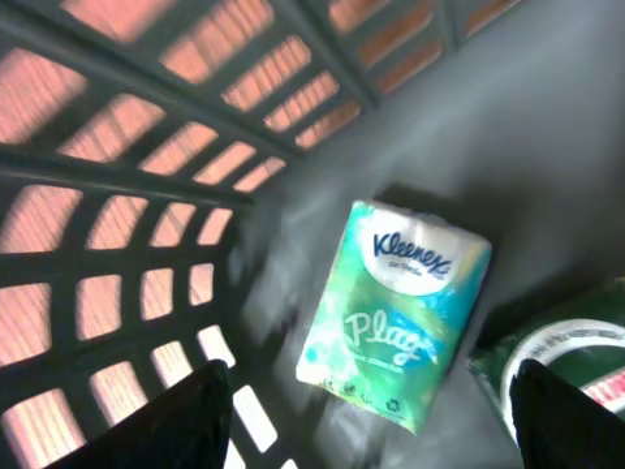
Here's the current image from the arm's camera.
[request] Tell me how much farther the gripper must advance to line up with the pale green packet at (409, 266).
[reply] 6.2 centimetres
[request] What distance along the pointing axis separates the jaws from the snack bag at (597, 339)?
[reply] 4.3 centimetres
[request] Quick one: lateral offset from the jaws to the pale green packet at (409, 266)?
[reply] 1.5 centimetres to the right
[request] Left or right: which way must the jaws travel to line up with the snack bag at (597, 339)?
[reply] right
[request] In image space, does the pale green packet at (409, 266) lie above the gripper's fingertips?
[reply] yes
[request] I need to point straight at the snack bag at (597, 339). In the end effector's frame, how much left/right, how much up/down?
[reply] 7.9 centimetres to the right and 2.3 centimetres down
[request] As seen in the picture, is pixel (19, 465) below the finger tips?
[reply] yes
